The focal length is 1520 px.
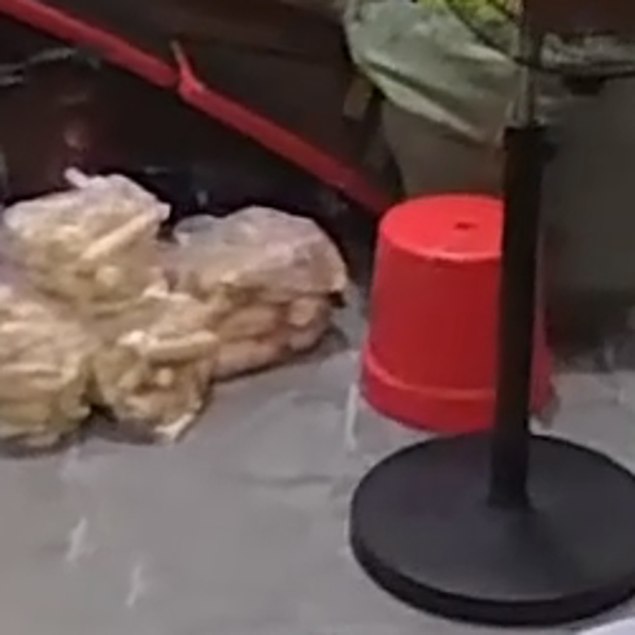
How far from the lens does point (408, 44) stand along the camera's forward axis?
2418 mm

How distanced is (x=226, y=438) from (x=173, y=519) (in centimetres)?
24.6

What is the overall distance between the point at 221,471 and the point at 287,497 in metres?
0.122

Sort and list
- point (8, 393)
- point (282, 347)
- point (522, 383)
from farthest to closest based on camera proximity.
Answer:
point (282, 347) → point (8, 393) → point (522, 383)

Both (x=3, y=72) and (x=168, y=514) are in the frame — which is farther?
(x=3, y=72)

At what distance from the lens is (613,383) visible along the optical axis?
8.150 ft

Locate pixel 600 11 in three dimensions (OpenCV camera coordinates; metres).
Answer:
(0.362, -0.392, 1.920)

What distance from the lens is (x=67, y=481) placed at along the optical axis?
2.218 metres

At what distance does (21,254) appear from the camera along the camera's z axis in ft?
7.713

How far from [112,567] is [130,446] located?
1.039 feet

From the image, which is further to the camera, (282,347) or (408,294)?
(282,347)

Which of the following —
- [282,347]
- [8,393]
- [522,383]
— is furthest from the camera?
[282,347]

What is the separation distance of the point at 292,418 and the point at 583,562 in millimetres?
585

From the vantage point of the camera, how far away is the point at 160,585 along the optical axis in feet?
6.576

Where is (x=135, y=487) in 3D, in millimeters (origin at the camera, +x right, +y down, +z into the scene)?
(-259, 243, 2221)

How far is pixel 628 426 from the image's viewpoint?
2.374m

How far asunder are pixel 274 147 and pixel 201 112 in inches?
7.93

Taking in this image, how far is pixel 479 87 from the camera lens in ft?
8.076

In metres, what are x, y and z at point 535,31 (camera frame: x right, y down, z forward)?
(0.282, -0.371, 1.953)

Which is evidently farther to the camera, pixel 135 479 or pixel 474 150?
pixel 474 150

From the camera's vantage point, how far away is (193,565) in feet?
6.706

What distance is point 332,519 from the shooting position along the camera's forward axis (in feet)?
7.040

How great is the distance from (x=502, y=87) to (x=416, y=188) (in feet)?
0.742
